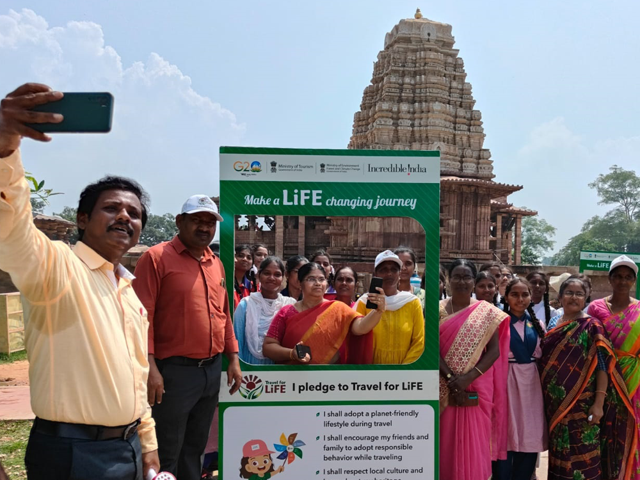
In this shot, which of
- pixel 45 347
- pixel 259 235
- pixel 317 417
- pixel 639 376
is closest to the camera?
pixel 45 347

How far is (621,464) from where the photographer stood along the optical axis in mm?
3732

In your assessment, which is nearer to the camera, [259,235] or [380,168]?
[380,168]

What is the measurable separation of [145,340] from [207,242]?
3.39 ft

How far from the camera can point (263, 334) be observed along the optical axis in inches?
151

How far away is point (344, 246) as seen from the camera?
47.7ft

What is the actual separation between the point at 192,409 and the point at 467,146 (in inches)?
794

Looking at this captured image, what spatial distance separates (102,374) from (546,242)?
6632cm

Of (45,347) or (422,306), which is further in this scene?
(422,306)

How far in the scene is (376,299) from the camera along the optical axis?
3115 mm

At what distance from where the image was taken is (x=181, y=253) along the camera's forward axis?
3.23m

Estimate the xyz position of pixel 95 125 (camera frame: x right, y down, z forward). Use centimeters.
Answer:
(-64, -33, 156)

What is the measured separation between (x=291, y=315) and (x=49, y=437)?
1.72 m

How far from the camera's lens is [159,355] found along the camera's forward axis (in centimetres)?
308

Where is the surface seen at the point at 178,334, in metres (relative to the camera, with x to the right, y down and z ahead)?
(-0.80, 0.53, 3.07)

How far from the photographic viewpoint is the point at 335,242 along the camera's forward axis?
15764 mm

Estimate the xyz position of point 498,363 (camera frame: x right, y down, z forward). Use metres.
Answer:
(1.26, 0.87, 3.70)

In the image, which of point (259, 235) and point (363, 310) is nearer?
point (363, 310)

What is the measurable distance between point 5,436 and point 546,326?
4.91 m

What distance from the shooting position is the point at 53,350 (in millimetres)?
1939

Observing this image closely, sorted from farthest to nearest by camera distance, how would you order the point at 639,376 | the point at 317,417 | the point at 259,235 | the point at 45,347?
1. the point at 259,235
2. the point at 639,376
3. the point at 317,417
4. the point at 45,347

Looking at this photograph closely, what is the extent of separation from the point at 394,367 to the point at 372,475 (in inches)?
26.0

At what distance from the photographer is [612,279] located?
400cm
